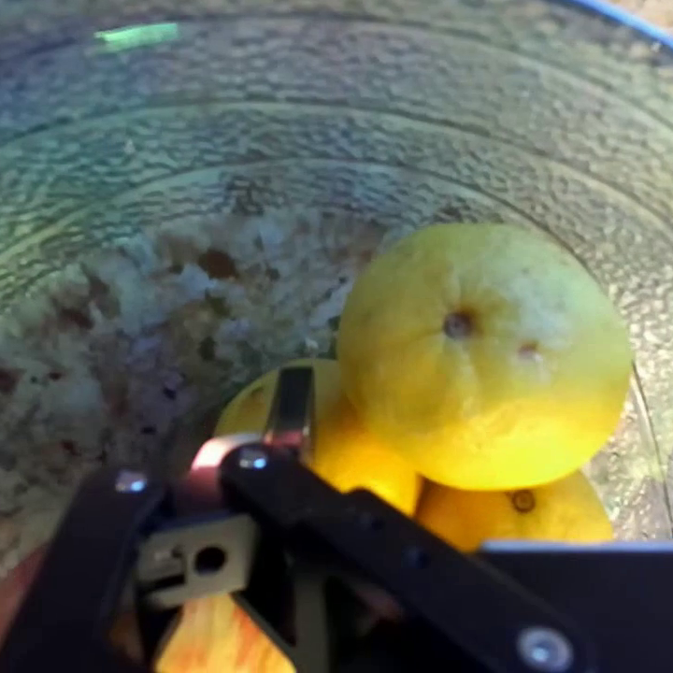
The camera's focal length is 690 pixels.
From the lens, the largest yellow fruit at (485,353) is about 131 mm away.
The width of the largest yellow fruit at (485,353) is 62 mm.
